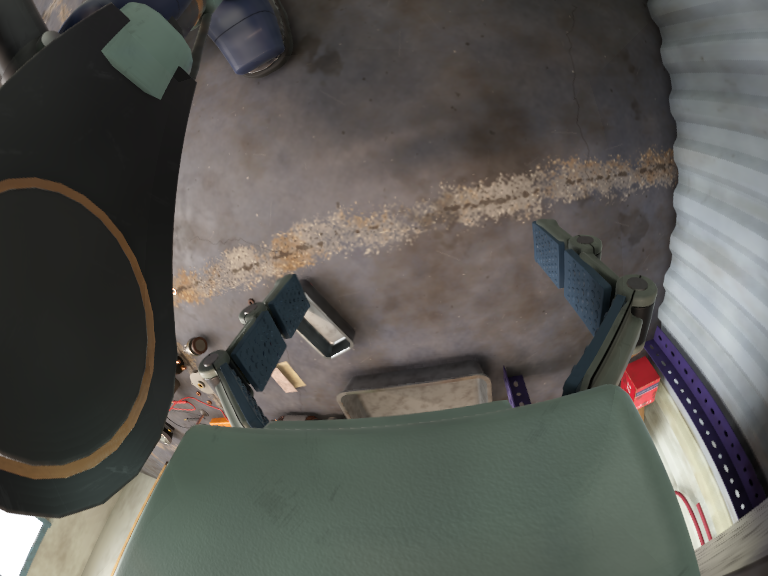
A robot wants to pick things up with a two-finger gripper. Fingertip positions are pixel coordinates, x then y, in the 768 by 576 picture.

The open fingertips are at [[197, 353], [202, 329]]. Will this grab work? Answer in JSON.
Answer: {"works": true}

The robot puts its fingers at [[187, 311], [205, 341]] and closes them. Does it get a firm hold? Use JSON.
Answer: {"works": false, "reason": "finger_hits_object"}

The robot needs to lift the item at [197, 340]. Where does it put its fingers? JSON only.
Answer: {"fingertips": [[192, 331], [209, 351]]}

